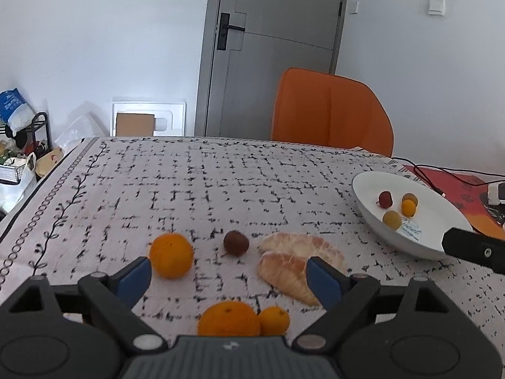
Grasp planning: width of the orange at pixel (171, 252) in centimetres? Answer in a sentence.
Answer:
The physical width of the orange at pixel (171, 252) comes out to 4cm.
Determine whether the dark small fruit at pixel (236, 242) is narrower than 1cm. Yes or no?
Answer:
No
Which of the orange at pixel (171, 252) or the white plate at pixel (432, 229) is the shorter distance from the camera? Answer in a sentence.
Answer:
Of the orange at pixel (171, 252) and the white plate at pixel (432, 229), the one in front from the camera's view is the orange.
